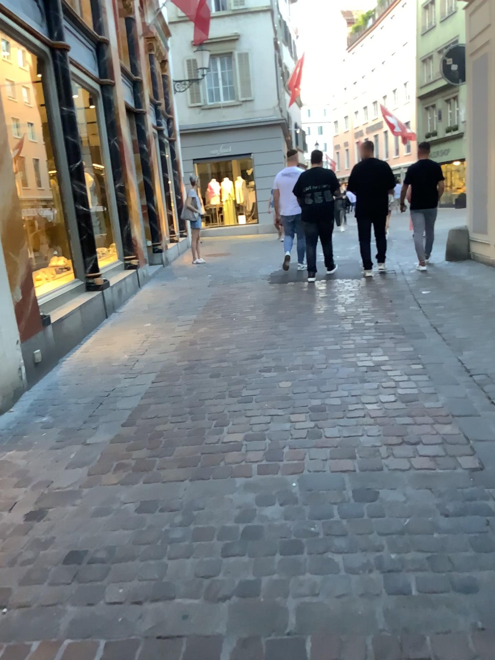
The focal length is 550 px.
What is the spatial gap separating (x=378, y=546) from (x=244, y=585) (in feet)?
1.63

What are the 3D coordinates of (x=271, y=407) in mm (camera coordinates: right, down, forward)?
(146, 508, 3279)

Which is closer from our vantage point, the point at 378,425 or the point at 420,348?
the point at 378,425

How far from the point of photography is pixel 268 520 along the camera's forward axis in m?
2.14

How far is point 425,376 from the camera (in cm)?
353

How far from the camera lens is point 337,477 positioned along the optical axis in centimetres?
241

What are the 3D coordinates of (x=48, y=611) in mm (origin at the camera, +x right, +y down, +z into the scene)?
(-650, 949, 1797)

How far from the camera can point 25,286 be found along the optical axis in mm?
4129

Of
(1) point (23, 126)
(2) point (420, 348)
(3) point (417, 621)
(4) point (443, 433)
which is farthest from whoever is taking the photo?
(1) point (23, 126)

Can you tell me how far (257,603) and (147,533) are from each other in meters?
0.61

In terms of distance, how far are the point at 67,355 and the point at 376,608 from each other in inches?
154

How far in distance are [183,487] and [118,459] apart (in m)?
0.52

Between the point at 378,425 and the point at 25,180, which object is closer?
the point at 378,425

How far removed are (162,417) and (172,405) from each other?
20 cm

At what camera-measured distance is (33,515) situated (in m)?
2.39

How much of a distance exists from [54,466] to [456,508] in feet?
6.38

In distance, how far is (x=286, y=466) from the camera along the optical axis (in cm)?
255

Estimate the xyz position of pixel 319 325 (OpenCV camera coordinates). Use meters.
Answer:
(0.67, 0.02, 4.99)

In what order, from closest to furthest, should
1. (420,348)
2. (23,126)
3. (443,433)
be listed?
(443,433) < (420,348) < (23,126)

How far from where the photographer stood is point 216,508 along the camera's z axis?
2.27 metres

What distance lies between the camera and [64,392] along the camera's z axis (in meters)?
3.98

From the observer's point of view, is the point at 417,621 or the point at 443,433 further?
the point at 443,433

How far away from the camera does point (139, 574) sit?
192 cm
